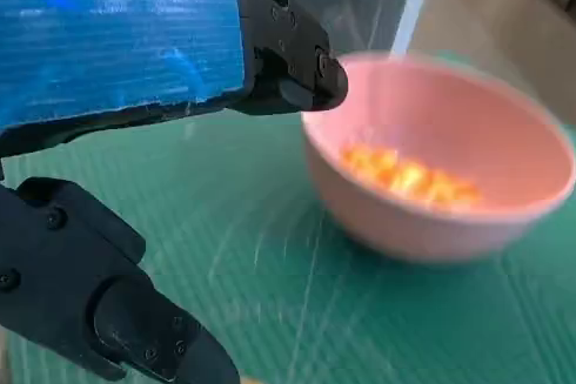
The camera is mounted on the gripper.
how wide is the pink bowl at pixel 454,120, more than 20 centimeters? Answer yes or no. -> no
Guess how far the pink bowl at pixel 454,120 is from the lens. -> 42.0 centimeters
